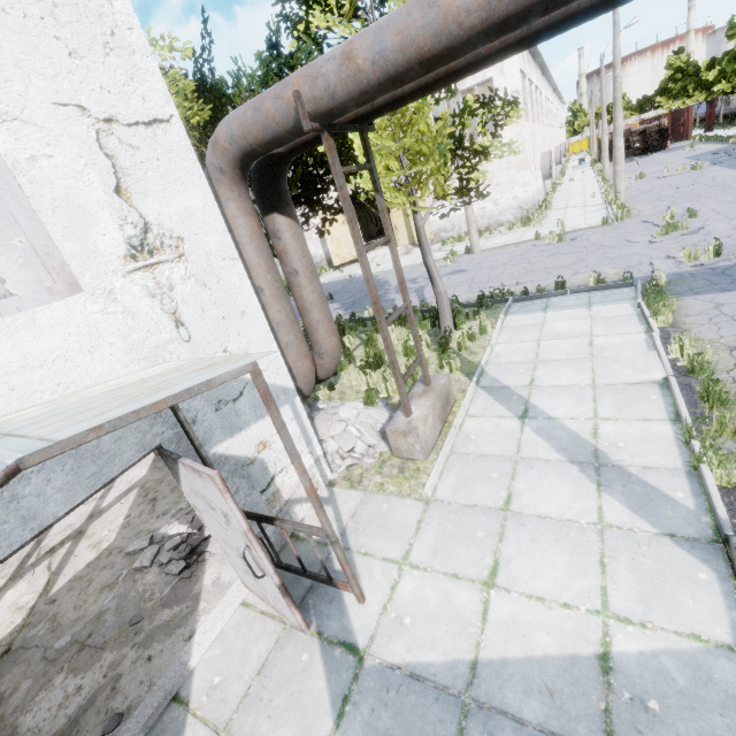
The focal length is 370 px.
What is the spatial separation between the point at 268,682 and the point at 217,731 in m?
0.53

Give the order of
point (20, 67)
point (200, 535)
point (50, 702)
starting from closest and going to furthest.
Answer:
point (20, 67) < point (50, 702) < point (200, 535)

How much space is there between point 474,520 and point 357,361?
6011 mm

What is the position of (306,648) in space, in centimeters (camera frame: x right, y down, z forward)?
(-64, 290, 381)

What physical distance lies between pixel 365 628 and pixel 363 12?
35.8 feet

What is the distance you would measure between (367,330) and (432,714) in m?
10.6

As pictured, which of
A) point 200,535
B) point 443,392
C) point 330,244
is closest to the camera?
point 200,535

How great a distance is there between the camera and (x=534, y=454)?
17.4 feet

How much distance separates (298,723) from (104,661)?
8.62 feet

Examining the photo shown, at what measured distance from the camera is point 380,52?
3553 mm

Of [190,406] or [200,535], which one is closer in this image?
[190,406]

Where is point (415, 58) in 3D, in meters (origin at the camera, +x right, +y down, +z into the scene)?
(0.45, -2.95, 3.50)

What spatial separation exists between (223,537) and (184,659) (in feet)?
4.70

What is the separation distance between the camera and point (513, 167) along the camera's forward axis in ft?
71.6

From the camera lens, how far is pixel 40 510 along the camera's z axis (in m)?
2.95

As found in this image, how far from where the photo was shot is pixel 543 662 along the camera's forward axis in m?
3.13

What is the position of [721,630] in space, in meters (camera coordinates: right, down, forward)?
(2.86, 2.13, 2.98)

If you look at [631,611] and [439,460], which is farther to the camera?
[439,460]

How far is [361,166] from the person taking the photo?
5059 millimetres

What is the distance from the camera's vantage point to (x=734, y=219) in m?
11.9

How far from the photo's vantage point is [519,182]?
72.4 feet

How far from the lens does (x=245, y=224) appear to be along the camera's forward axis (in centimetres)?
545

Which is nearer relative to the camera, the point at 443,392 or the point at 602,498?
the point at 602,498
